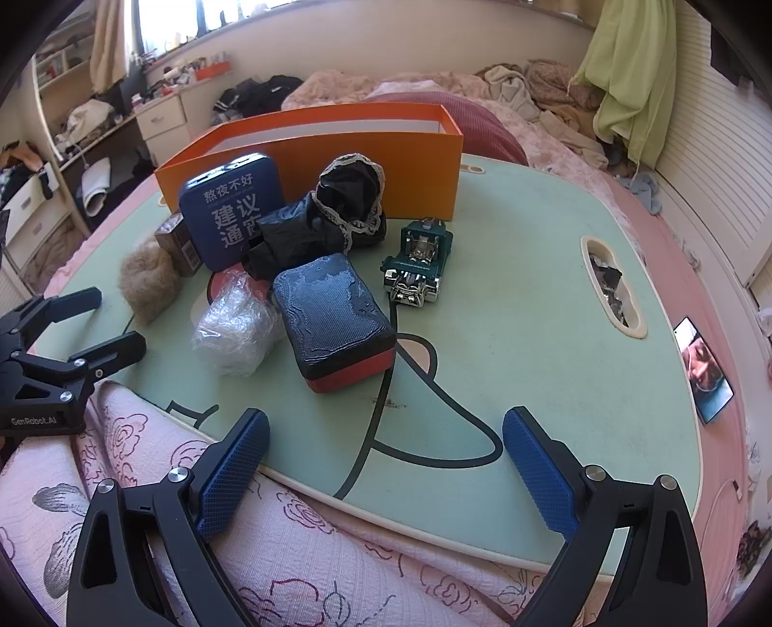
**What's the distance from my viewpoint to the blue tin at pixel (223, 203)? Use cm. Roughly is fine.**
15 cm

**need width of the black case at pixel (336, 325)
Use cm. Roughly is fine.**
4 cm

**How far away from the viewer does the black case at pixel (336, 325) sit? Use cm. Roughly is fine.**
11 cm

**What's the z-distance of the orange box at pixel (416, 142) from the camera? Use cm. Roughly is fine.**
15 cm

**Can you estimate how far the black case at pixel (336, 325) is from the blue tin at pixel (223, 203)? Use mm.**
111 mm

